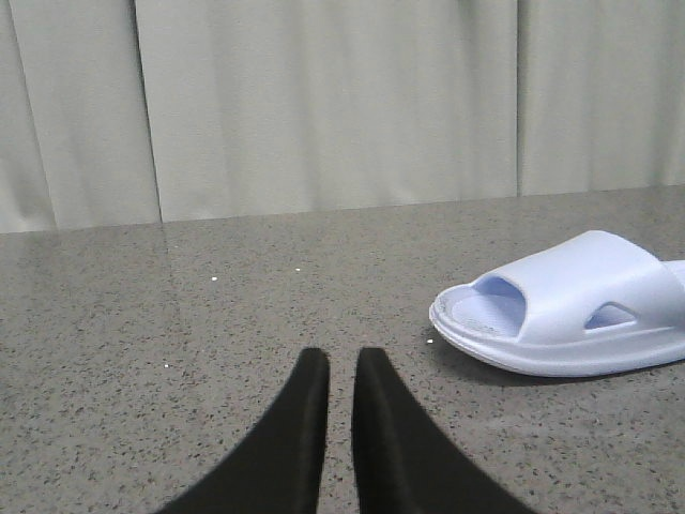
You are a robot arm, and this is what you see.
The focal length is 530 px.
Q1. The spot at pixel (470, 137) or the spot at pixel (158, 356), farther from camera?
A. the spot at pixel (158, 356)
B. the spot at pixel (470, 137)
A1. B

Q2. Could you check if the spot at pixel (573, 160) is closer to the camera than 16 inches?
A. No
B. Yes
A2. A

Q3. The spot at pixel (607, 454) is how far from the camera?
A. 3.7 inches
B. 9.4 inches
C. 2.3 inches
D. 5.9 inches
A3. B

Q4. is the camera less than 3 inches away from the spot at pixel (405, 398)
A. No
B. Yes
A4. A

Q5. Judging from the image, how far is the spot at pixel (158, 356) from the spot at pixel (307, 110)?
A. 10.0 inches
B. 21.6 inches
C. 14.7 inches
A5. C

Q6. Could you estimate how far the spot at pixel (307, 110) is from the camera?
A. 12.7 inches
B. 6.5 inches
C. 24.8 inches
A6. C

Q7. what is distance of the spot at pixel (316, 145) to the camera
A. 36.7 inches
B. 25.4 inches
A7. B

